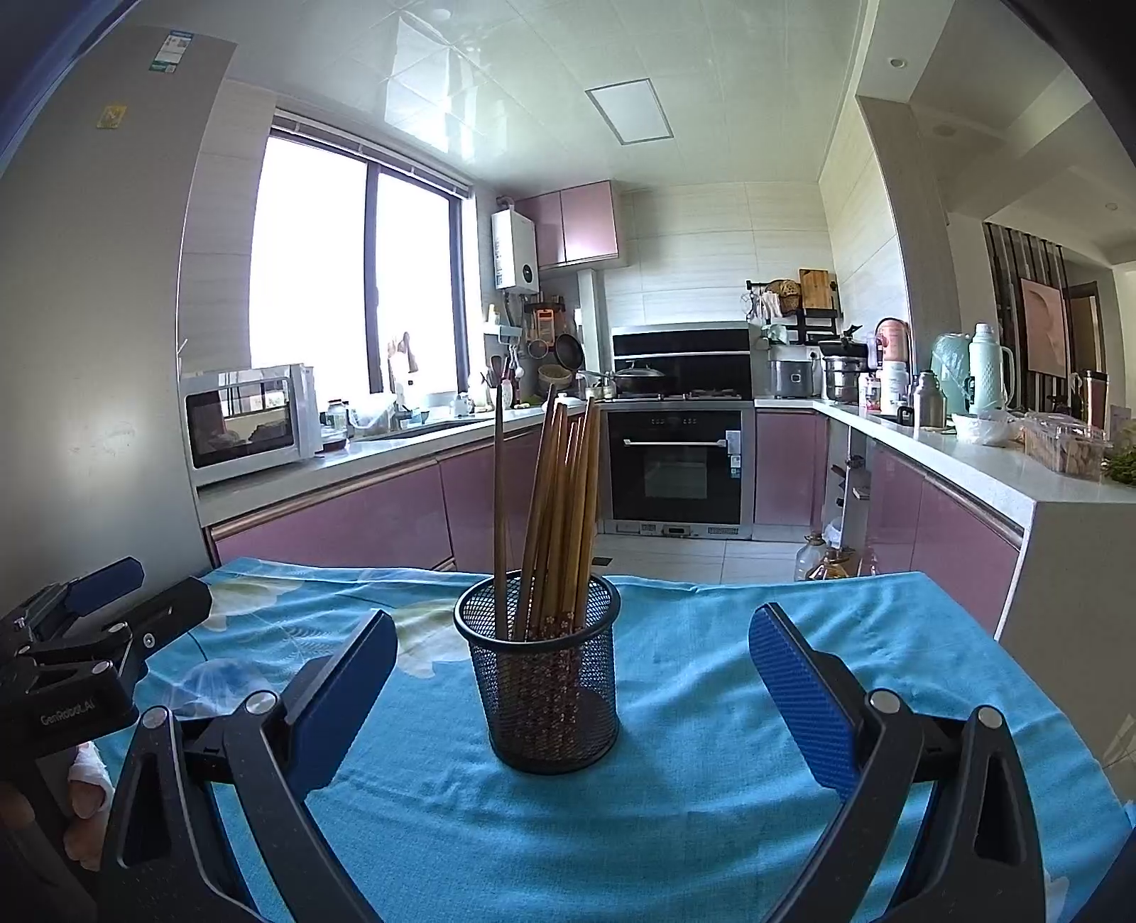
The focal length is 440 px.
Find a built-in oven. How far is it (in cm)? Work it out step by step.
Pixel: (675, 462)
Endpoints: (678, 400), (678, 535)
Apparent span = 535 - 400 = 135 px
Real span ~ 77.8 cm
Depth = focal length * real span / apparent span = 440 * 77.8 / 135 = 253.6 cm
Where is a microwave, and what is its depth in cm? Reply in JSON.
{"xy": [249, 423], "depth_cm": 82.6}
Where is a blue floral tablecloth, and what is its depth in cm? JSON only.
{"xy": [711, 817], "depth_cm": 16.7}
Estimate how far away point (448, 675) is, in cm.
31.3
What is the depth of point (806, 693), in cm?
7.4
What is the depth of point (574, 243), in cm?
254.8
